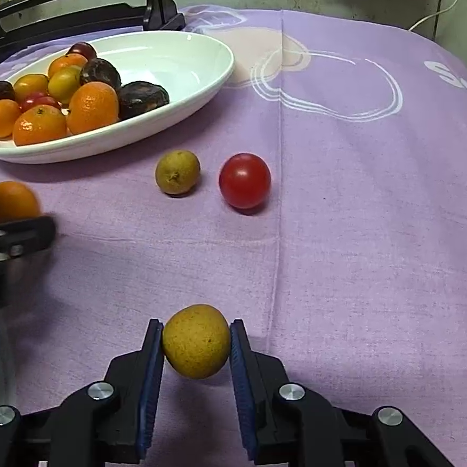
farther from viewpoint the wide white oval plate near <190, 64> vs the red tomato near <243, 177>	The wide white oval plate
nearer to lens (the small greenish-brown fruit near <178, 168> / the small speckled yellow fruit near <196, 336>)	The small speckled yellow fruit
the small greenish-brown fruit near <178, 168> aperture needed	27 mm
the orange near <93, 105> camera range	199 mm
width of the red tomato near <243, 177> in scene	28 mm
